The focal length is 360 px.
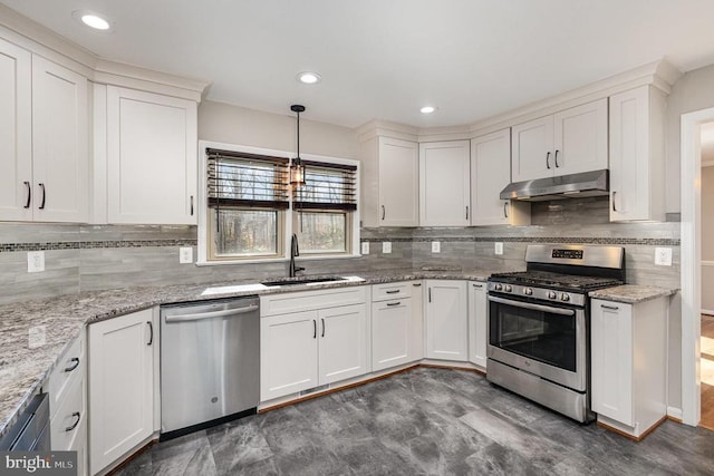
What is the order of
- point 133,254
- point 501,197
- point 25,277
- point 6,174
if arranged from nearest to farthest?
point 6,174, point 25,277, point 133,254, point 501,197

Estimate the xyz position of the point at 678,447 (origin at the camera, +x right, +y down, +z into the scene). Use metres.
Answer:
(1.98, 1.29, 2.19)

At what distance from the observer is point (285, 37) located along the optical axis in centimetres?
205

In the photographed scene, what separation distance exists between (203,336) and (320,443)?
1.03 metres

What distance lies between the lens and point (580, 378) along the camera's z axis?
2.44m

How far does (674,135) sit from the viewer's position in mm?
2529

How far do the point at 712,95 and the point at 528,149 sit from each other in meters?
1.18

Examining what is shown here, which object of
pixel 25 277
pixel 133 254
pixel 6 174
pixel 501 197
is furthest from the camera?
pixel 501 197

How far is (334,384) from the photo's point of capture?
3.01 meters

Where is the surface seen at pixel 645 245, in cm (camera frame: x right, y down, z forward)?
(216, 6, 267)

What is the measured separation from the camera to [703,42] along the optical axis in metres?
2.13

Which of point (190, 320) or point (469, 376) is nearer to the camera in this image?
point (190, 320)

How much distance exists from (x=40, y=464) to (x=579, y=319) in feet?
9.26

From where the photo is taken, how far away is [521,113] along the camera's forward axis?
10.5ft

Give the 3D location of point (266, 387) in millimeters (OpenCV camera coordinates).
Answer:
(-677, 1112, 2645)

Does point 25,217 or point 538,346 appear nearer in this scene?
point 25,217

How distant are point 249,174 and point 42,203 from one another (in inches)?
59.3

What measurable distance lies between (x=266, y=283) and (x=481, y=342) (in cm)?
202

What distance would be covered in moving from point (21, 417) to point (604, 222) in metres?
3.59

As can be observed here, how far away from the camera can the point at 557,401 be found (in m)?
2.56

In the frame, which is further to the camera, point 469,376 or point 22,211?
point 469,376

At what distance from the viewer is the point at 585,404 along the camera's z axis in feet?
7.95

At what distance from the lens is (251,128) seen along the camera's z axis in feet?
10.5
